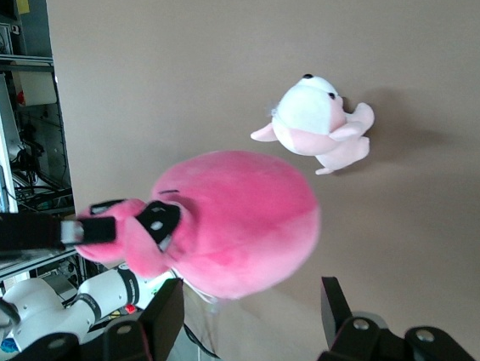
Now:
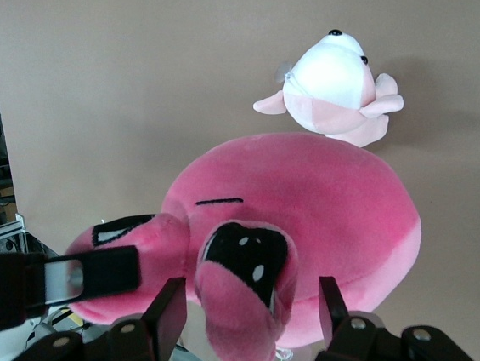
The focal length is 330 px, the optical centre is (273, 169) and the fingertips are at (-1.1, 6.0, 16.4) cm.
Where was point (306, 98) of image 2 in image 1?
[285, 128]
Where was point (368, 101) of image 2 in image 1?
[334, 128]
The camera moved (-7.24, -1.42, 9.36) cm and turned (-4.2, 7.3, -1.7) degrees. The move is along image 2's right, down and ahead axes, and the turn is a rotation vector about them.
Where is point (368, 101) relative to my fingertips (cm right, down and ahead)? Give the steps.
Same point in image 1: (334, 128)
Lens distortion: small
Without the rotation = (334, 128) rotated by (4.2, -7.3, 1.7) degrees = (293, 105)
Parallax in x = 293 - 368 = -75 px
Pixels from centre = 293 - 273 = 20 px
Depth = (focal length · move right - pixels from centre · move ahead) / parallax = (330 · (-7.24) - 20 · 9.36) / (-75) = (-2389.2 - 187.2) / (-75) = -2576.4 / (-75) = 34.4 cm
Right of the camera = (x - centre x) · depth / focal length = (368 - 273) · 34.4 / 330 = 9.9 cm
Down from the camera = (y - centre y) · depth / focal length = (101 - 169) · 34.4 / 330 = -7.1 cm
From the fingertips = (right, down, depth) - fingertips = (9.9, -7.1, 34.4) - (-1.1, 6.0, 16.4) = (11.0, -13.1, 18.0) cm
Between the fingers? no
